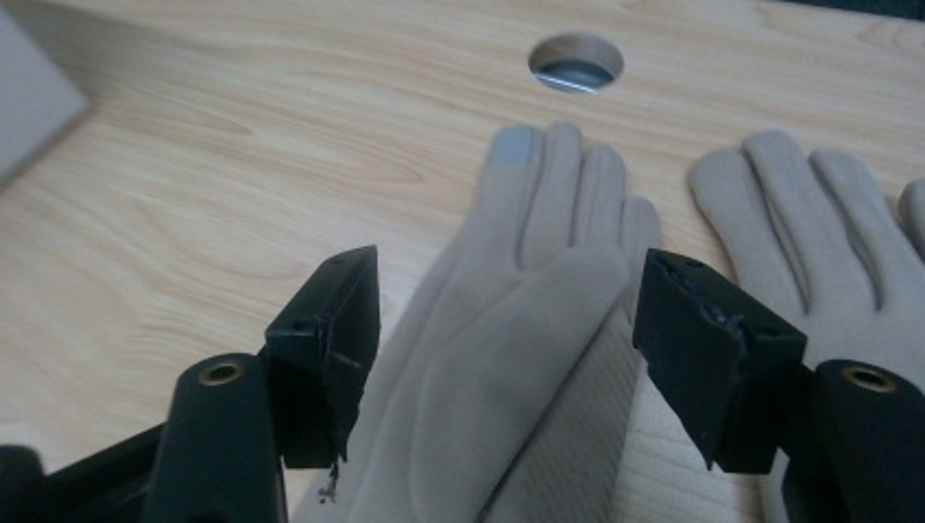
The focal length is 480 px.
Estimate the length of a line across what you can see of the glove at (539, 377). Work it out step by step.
True span ≈ 8.6 cm
Edge pixels: (409, 308), (625, 422)
Span in pixels = √((625 - 409)² + (422 - 308)²) = 244 px
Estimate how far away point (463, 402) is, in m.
0.150
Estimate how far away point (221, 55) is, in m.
0.277
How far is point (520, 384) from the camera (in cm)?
14.9
